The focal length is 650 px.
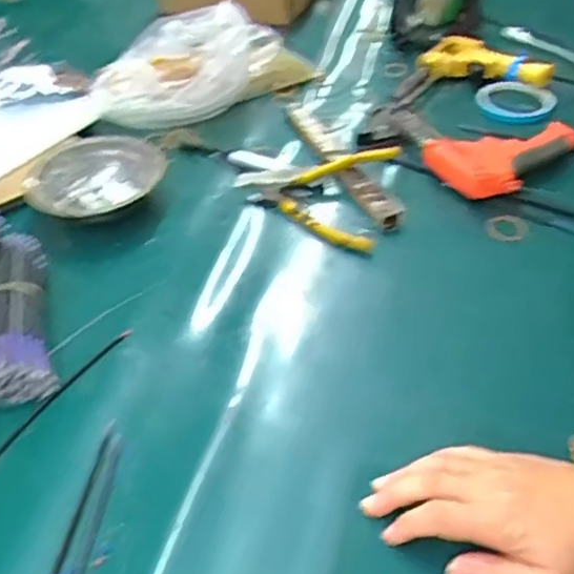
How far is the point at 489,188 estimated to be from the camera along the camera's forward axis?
629mm

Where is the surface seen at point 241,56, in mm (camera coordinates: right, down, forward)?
(-51, -256, 717)

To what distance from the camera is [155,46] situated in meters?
0.76

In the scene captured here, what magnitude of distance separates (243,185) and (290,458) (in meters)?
0.31

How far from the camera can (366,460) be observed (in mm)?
460

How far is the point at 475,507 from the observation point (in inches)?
15.25

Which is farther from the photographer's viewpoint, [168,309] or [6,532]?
[168,309]

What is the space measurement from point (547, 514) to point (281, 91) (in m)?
0.55

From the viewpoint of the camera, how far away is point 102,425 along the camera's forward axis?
471mm

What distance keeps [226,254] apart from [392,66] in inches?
14.75

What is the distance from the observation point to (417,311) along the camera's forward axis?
56.0cm

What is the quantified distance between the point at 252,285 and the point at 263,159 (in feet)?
0.56

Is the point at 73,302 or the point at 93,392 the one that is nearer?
the point at 93,392

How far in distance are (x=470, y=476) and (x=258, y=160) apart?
1.307 feet

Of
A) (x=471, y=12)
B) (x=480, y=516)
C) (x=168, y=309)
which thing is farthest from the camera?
(x=471, y=12)

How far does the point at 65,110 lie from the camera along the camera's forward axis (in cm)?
71.4

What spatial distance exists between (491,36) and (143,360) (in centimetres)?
67.4

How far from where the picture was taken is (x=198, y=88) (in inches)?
27.71

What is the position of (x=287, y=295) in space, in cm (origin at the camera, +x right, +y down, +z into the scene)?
(0.0, 0.8, 56.0)

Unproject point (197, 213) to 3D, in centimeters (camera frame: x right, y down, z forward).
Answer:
(-8.8, -7.2, 63.9)

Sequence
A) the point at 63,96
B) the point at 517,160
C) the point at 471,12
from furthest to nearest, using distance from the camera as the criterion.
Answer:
the point at 471,12 > the point at 63,96 > the point at 517,160

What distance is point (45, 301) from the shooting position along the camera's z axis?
543 mm

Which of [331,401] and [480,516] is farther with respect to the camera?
[331,401]
